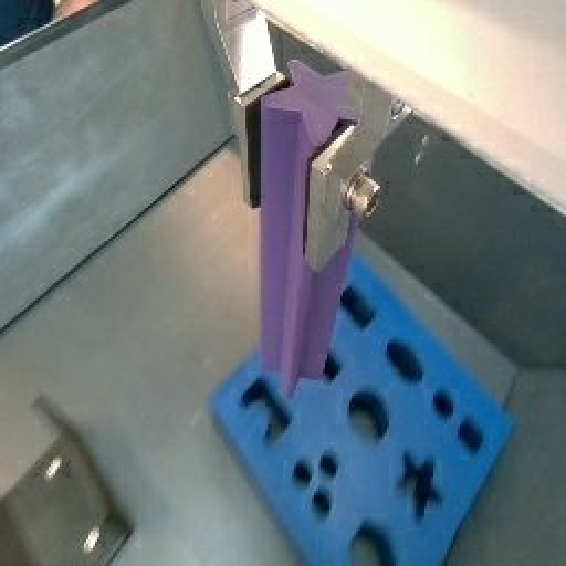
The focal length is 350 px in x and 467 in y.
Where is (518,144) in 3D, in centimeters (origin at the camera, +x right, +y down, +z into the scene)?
(4.7, -2.0, 6.6)

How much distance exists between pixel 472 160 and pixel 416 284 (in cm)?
14.8

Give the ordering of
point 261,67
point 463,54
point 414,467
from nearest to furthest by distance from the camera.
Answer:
point 463,54
point 261,67
point 414,467

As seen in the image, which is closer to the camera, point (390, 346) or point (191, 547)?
point (191, 547)

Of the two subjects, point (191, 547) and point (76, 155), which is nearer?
point (191, 547)

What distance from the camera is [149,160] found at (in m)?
0.53

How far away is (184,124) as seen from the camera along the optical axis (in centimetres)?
56.3

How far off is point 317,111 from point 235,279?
36.8 cm

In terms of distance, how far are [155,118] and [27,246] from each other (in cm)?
22.8

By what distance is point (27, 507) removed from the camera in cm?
35.4

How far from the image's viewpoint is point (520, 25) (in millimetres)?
63

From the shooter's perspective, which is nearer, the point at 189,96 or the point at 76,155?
the point at 76,155

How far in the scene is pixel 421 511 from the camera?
1.076 ft

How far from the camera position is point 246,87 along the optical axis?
5.27 inches

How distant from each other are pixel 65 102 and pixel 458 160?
0.52 metres

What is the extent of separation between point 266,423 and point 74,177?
1.227 ft

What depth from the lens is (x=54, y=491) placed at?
36.0 cm

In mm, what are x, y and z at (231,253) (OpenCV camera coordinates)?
(-66, -32, 504)

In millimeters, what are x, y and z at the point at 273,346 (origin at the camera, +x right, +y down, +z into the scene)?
(-2, 29, 214)

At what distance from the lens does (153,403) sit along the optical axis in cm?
40.9

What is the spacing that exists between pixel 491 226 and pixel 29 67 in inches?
23.76

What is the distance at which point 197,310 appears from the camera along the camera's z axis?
0.46 m

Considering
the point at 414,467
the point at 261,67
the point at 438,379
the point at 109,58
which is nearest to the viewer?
the point at 261,67
